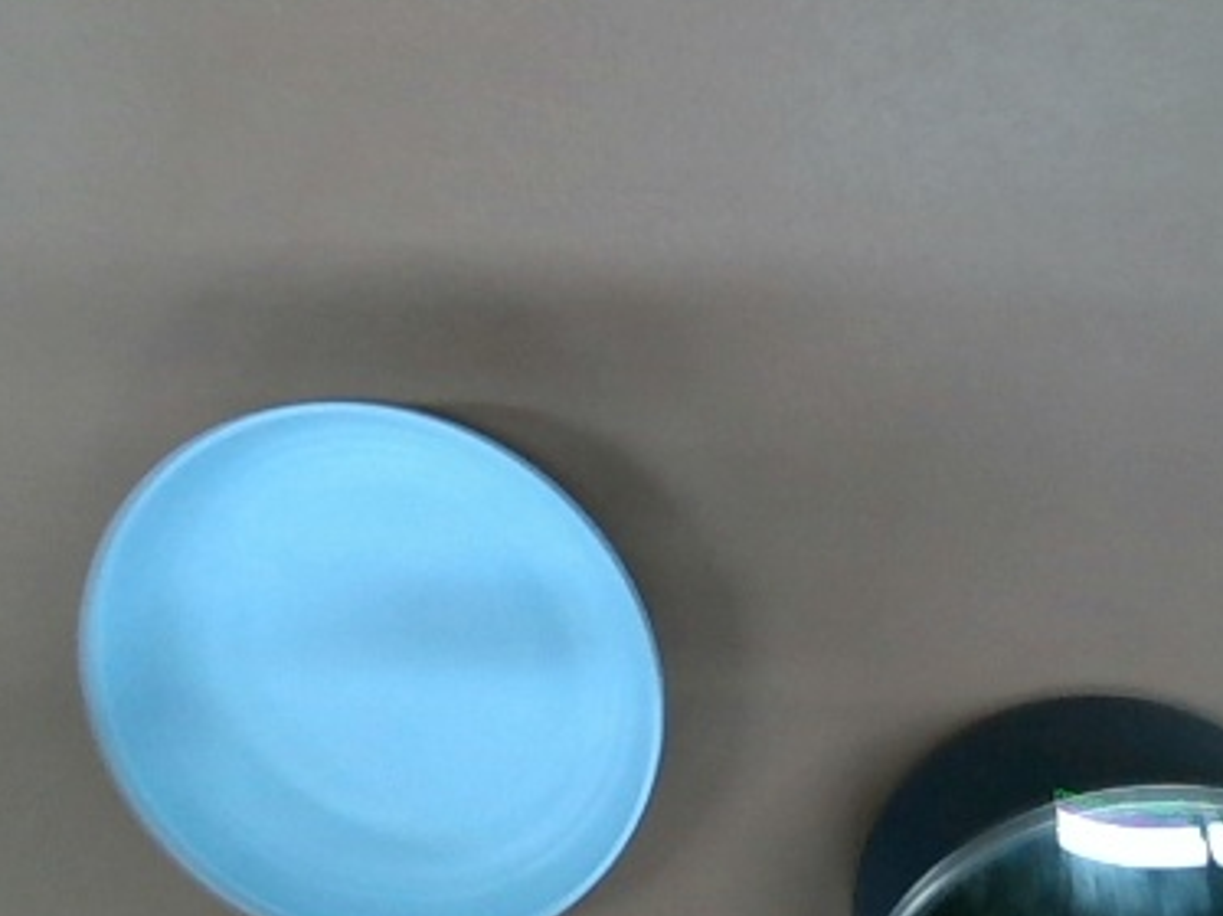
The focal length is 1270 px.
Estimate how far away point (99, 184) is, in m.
0.414
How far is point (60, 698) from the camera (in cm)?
46.8
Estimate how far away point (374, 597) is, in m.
0.436
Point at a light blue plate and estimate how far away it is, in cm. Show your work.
Location: (374, 672)
Edge pixels: (101, 544), (639, 813)
Size in pixels = sqrt((639 - 101)**2 + (813 - 544)**2) = 602 px
Real size ~ 20.0 cm
Depth = focal length * real size / size in pixels = 1270 * 20.0 / 602 = 42.2 cm
